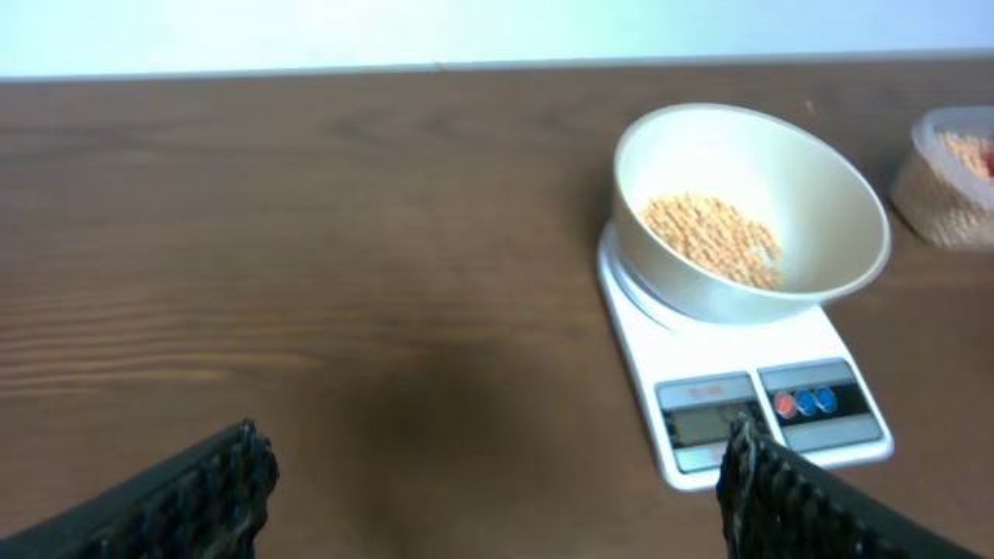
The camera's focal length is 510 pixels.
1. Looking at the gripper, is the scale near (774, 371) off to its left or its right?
right
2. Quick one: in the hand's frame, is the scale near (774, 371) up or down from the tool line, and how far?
12.6 centimetres down
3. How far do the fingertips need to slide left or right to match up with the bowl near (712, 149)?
15.6 centimetres right
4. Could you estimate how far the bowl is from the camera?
37.4 centimetres
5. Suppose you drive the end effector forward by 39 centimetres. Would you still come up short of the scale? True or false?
false
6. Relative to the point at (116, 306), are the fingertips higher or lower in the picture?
lower
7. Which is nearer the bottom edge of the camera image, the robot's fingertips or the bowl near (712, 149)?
the robot's fingertips
